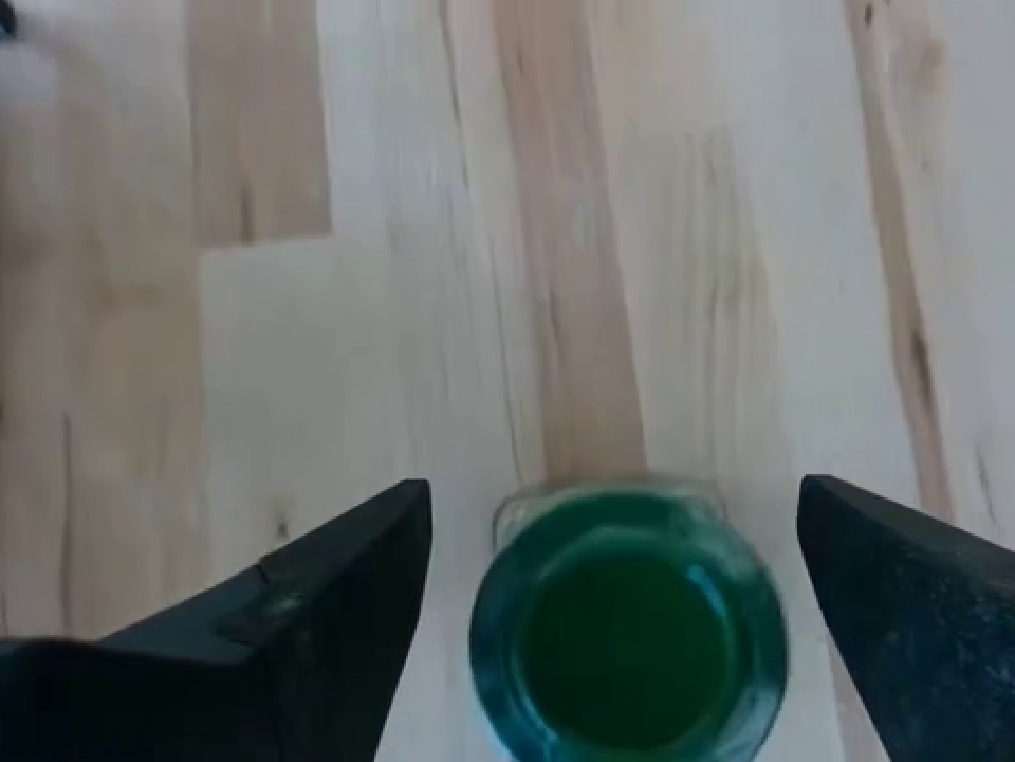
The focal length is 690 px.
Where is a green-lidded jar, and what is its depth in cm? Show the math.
Pixel: (629, 633)
Endpoints: (470, 618), (785, 618)
Apparent span = 785 − 470 = 315 px
Physical span ≈ 4.4 cm
Depth = focal length × physical span / apparent span = 690 × 4.4 / 315 = 9.6 cm
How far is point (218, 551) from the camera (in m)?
0.203
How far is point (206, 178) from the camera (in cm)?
21.7
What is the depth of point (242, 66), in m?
0.221
